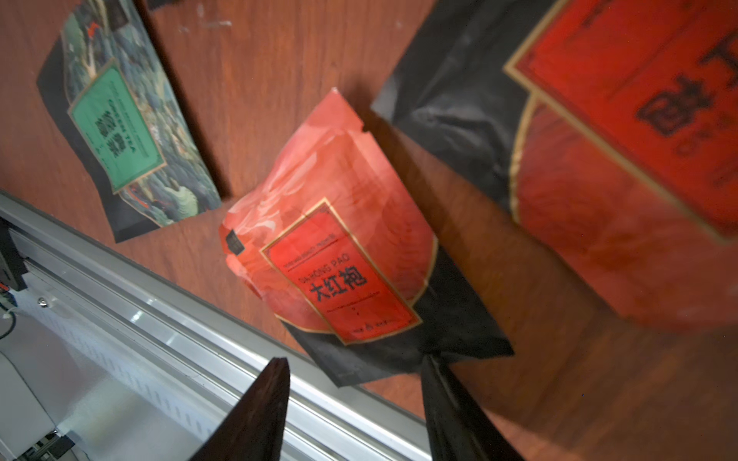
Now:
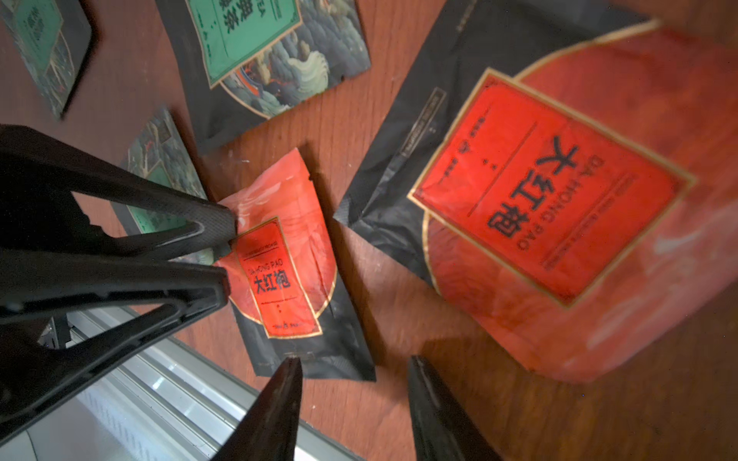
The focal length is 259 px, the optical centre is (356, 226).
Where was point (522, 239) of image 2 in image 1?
[689, 139]
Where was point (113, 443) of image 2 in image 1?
[98, 370]
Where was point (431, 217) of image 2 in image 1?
[540, 103]
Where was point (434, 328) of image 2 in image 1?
[498, 264]
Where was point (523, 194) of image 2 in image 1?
[724, 59]
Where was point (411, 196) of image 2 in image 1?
[510, 68]
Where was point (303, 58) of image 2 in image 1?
moved
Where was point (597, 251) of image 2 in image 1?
out of view
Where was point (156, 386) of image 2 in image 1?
[134, 319]
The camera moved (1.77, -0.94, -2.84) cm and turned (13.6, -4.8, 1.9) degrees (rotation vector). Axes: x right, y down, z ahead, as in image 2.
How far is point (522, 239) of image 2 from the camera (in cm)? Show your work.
Match in image 1: (689, 139)
Lens distortion: small
With the camera's turn undone = (689, 139) rotated by (-13.6, 4.8, -1.9) degrees = (728, 186)
Shift in x = 728 - 522 = 206 px
Pixels from centre = 728 - 356 = 372 px
Depth = (focal length × move right - pixels from centre × move ahead) / shift = (259 × 1.77 - 372 × (-2.84)) / 206 = (458.43 - (-1056.48)) / 206 = 1514.91 / 206 = 7.4 cm
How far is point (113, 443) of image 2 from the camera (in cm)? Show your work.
Match in image 1: (98, 370)
Lens distortion: small, but non-square pixels can throw off triangulation
Depth by eye ≈ 24.4 cm
